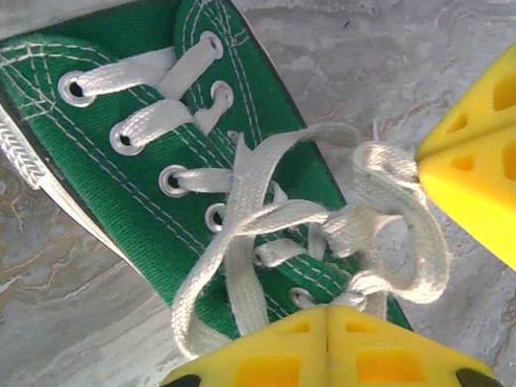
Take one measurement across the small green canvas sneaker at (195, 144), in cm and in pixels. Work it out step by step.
Physical size: about 8.2 cm
Endpoints: (96, 235), (275, 71)
Apparent size = sqrt((275 - 96)^2 + (235 - 71)^2) = 243 px
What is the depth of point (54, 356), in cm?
12.7
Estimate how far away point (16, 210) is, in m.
0.131
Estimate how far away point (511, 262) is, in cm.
9.3
